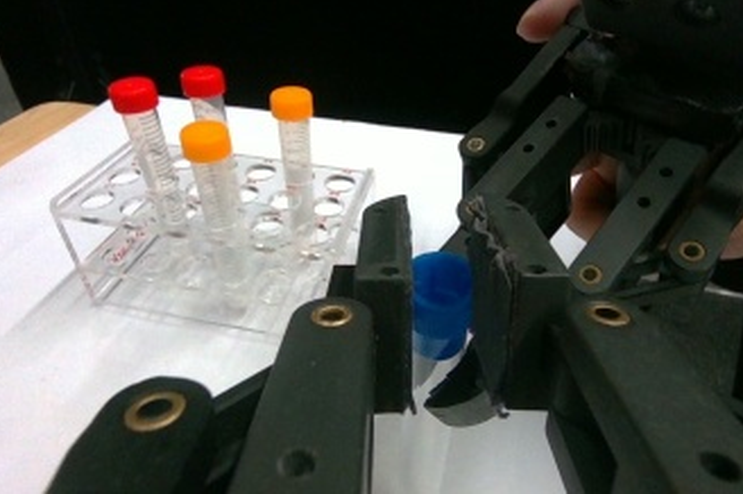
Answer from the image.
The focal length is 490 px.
Input: If a sheet slid horizontally across the camera's lens and covered the blue cap at <442, 270> before the orange cap at <205, 137>, which side did it come in from, left or right?
Output: Right.
Input: In image terms, which way, left or right, should the gripper shift to go from the blue cap at <442, 270> over to the orange cap at <205, 137>?
Output: Left.
Input: Would the orange cap at <205, 137> need a longer hook than the blue cap at <442, 270> to pull it in to the camera?
Output: Yes.
Input: Relative to the blue cap at <442, 270>, does the orange cap at <205, 137> belong to the background or the foreground of the shot?
Output: The background.
Input: If y coordinates were measured upward from the bottom edge of the photo, which of the orange cap at <205, 137> or the blue cap at <442, 270> would have the larger y?
Output: The orange cap.
